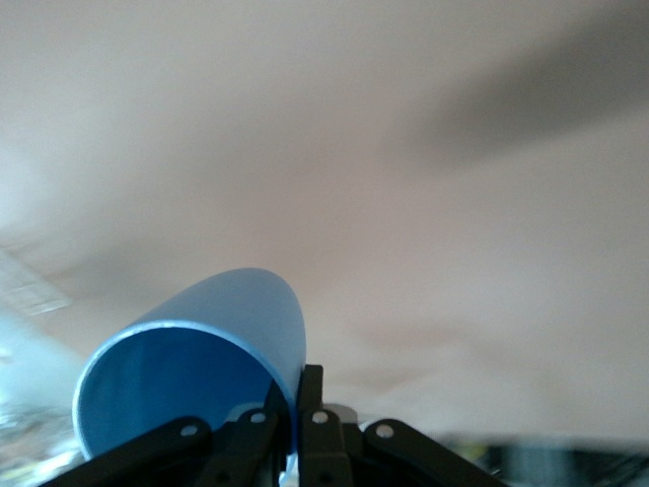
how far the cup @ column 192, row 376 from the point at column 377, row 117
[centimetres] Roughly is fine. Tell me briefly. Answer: Around 29 centimeters.
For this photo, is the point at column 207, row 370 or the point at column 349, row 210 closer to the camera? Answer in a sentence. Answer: Pretty sure it's the point at column 207, row 370.
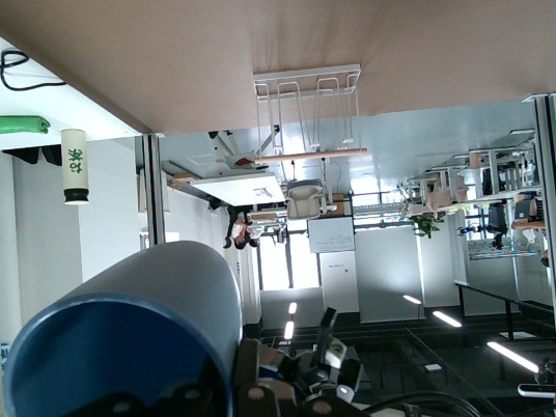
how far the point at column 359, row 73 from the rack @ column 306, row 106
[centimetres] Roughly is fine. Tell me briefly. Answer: Around 20 centimeters.
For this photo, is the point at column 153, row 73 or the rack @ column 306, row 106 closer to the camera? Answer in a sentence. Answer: Pretty sure it's the point at column 153, row 73.
